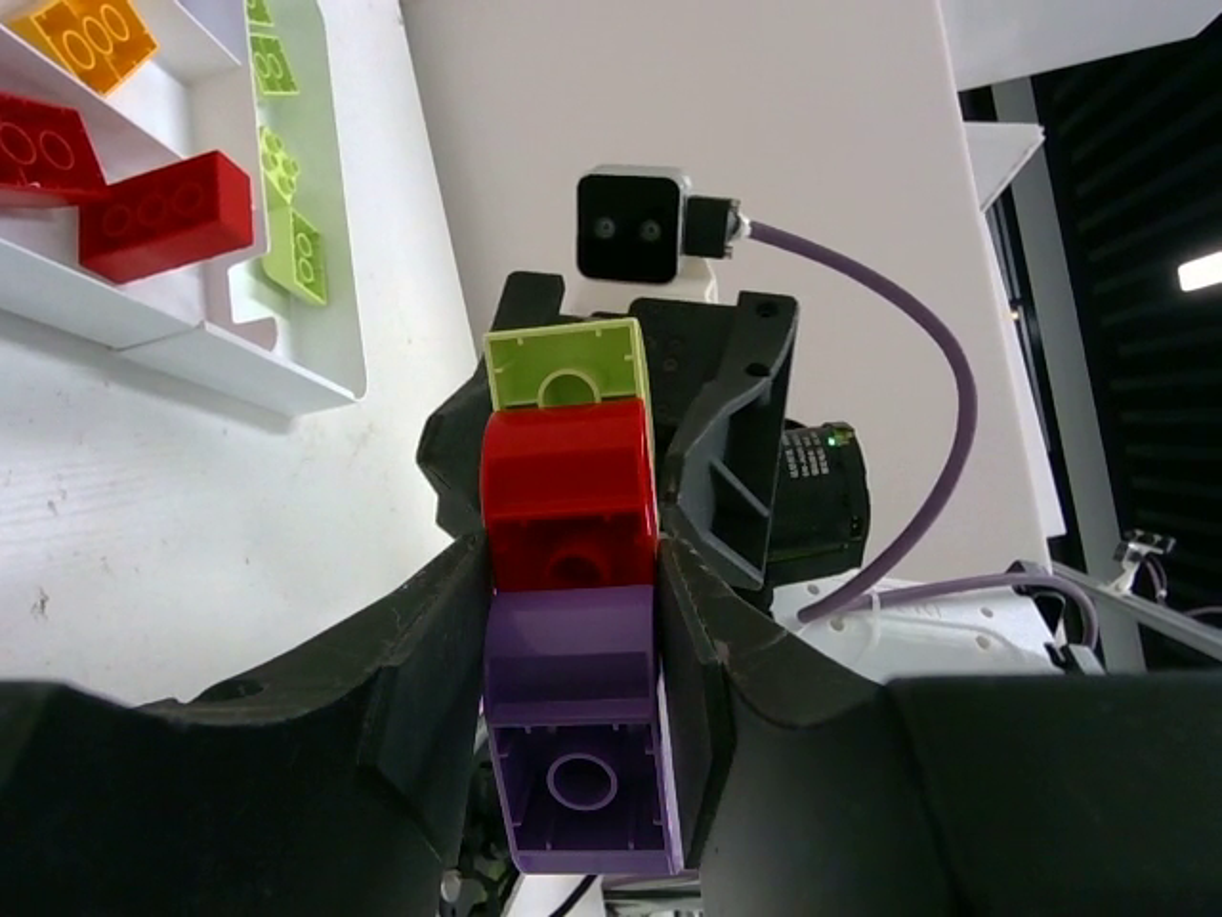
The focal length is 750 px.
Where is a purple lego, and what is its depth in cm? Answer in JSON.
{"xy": [569, 669], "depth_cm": 13.1}
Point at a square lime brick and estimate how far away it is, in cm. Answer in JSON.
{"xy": [294, 266], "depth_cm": 41.2}
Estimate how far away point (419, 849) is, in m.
0.088
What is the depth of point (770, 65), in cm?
76.8
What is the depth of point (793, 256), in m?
0.776
